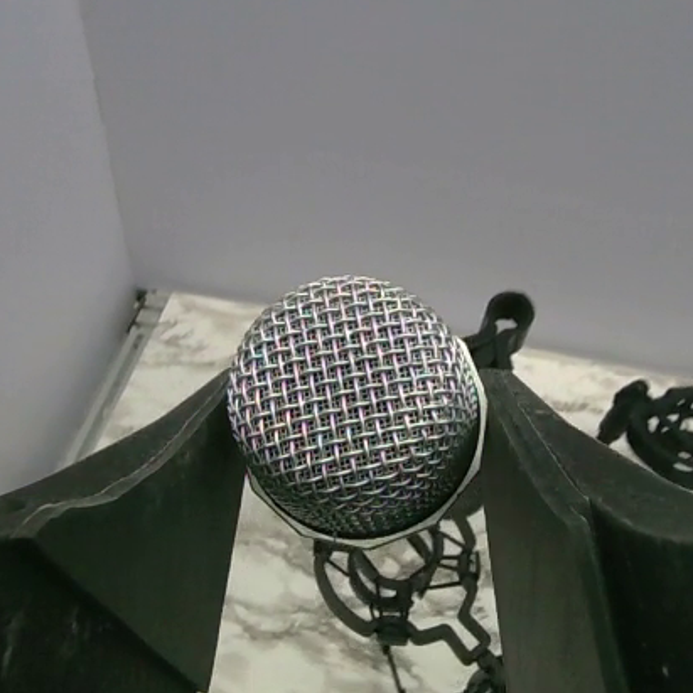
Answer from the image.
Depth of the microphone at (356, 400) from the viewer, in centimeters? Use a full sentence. The z-distance from the camera to the microphone at (356, 400) is 10.5cm.
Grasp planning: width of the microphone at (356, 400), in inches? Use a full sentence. In reality, the microphone at (356, 400) is 1.7in wide.
